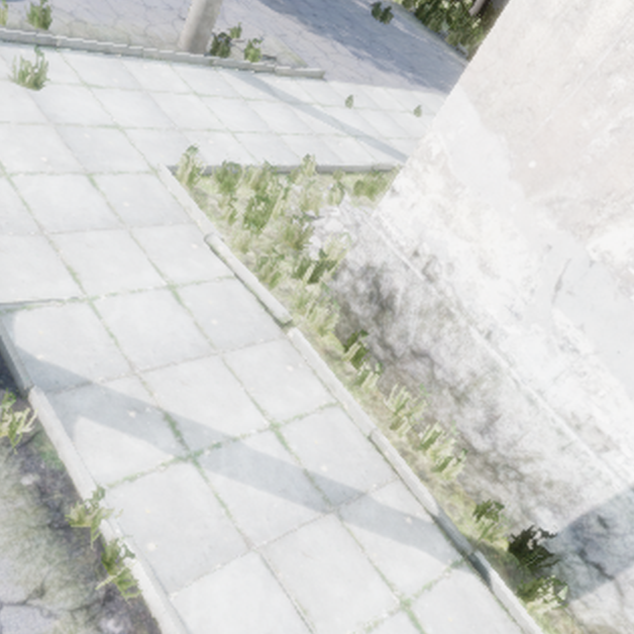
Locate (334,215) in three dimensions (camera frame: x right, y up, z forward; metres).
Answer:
(0.18, 1.41, 9.60)

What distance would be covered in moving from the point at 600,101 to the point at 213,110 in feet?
21.7

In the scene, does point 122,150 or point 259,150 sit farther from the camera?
point 259,150

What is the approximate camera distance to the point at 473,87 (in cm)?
631

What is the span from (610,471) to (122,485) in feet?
13.9

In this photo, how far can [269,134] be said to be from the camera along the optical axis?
36.2 ft

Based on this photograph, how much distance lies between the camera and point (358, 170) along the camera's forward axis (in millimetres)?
11541

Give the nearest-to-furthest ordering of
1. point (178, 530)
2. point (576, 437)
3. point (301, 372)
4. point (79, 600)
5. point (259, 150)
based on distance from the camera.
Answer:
point (79, 600) < point (178, 530) < point (576, 437) < point (301, 372) < point (259, 150)

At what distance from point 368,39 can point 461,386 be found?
1371cm

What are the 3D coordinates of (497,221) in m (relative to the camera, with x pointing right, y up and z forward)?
(1.61, 0.84, 6.31)

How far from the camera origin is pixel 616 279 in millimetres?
5694

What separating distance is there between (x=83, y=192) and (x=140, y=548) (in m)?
4.53

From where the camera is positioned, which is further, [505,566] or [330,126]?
[330,126]

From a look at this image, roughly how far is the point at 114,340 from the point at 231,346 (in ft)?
4.20

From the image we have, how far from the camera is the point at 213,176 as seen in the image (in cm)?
910

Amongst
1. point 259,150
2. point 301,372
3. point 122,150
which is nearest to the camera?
point 301,372

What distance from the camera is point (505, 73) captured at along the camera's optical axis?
6.10 metres

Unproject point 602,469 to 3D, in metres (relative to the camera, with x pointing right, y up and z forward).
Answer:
(2.50, -1.39, 5.95)

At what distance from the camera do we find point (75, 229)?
6978 mm

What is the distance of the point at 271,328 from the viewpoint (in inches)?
290

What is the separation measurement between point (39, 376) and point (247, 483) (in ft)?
6.71

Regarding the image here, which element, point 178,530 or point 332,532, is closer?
point 178,530

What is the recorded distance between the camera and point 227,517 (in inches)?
205
